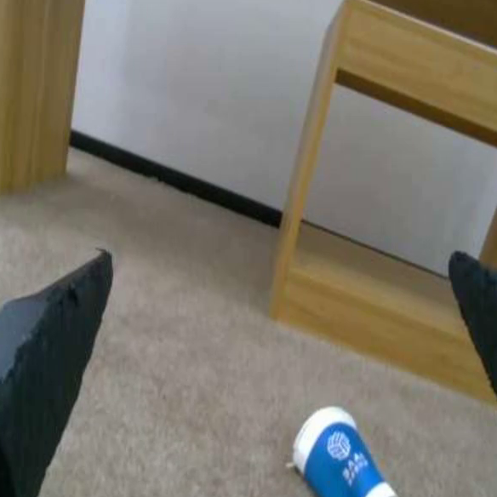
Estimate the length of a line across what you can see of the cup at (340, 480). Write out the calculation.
Real size ≈ 7.6 cm
Opposite edges: (317, 494), (374, 461)
Size in pixels = √((374 - 317)² + (494 - 461)²) = 66 px
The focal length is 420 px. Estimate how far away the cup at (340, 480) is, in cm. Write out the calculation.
Depth = focal length × real size / size in pixels = 420 × 7.6 / 66 = 48.4 cm
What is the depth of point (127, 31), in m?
1.434
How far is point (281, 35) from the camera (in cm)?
141.8
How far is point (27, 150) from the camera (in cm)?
103.7
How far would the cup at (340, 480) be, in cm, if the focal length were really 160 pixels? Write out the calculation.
Depth = focal length × real size / size in pixels = 160 × 7.6 / 66 = 18.4 cm
